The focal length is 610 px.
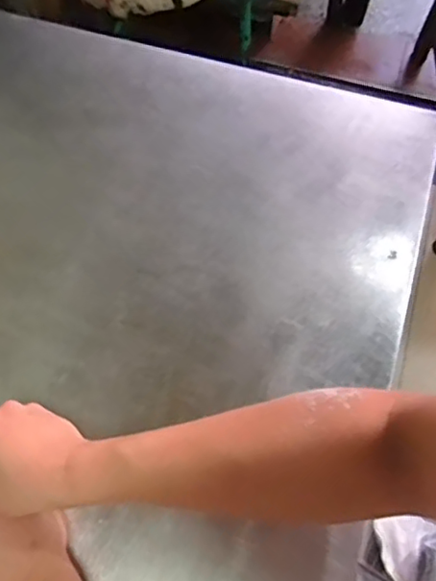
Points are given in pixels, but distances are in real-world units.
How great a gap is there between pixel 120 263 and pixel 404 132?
367 millimetres

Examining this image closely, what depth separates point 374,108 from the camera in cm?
74.1

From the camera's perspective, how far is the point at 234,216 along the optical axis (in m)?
0.680

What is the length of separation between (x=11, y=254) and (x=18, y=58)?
0.272 metres

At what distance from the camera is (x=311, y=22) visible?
5.479 ft

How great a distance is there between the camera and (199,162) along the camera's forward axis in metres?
0.708

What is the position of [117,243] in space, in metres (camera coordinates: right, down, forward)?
(-0.112, -0.052, 0.674)

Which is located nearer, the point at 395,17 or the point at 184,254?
the point at 184,254

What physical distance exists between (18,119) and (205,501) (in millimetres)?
525

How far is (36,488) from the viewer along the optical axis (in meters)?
0.438

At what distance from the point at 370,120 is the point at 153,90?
0.263 metres

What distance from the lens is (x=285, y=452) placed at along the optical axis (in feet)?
1.409

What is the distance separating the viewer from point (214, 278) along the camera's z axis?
2.140 feet

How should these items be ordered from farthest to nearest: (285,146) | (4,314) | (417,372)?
(417,372), (285,146), (4,314)

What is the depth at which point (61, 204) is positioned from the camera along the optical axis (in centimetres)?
69.4

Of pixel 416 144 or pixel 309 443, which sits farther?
pixel 416 144

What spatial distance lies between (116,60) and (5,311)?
1.160 ft

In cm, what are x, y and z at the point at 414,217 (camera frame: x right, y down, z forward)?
(21.8, -8.1, 69.6)

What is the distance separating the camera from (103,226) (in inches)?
26.86

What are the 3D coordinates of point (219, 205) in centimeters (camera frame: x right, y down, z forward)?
(0.1, -9.4, 68.5)

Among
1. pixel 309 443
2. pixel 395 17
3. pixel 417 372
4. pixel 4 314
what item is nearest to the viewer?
pixel 309 443

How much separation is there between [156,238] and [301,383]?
0.222m

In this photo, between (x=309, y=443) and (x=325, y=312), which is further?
(x=325, y=312)
